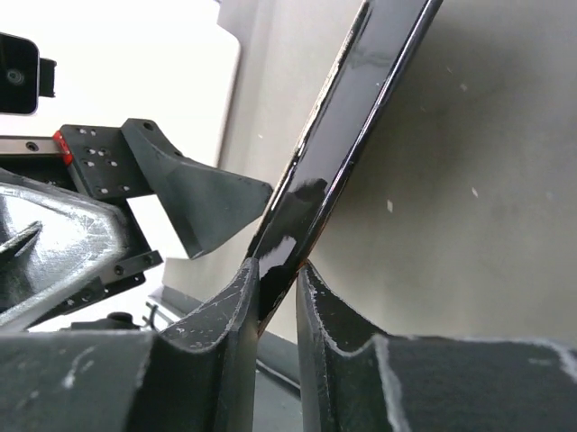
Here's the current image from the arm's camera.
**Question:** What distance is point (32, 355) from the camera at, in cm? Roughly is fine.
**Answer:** 3cm

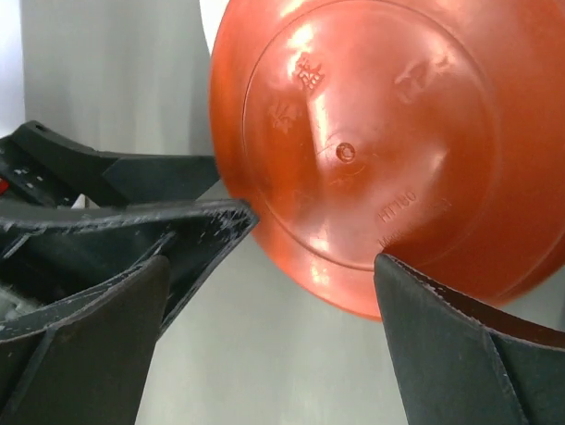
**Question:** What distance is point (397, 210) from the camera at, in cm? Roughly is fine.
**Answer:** 13cm

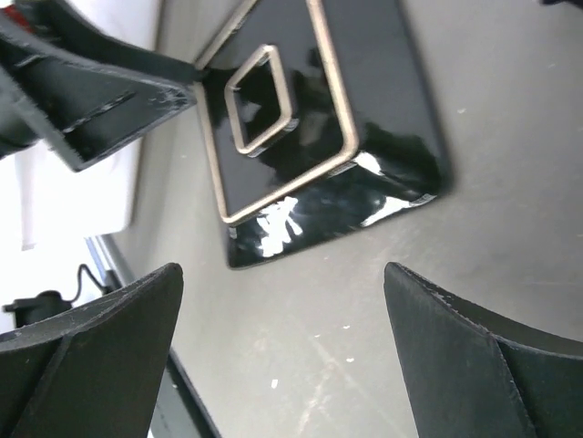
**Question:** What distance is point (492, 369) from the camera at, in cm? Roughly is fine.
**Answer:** 7cm

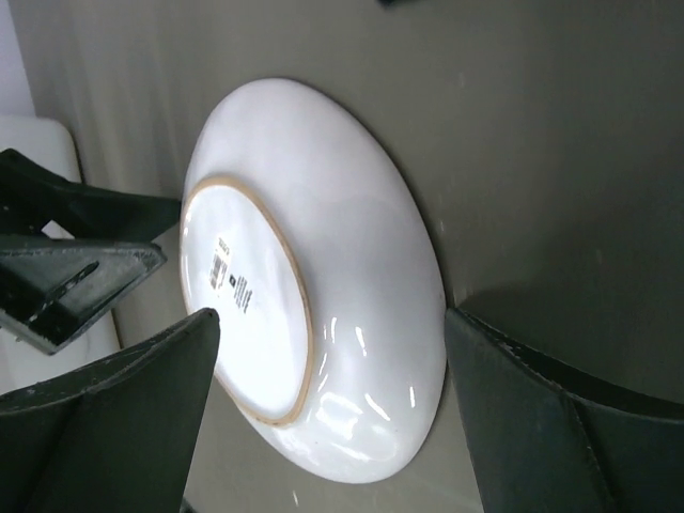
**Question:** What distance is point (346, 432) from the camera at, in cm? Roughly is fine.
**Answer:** 17cm

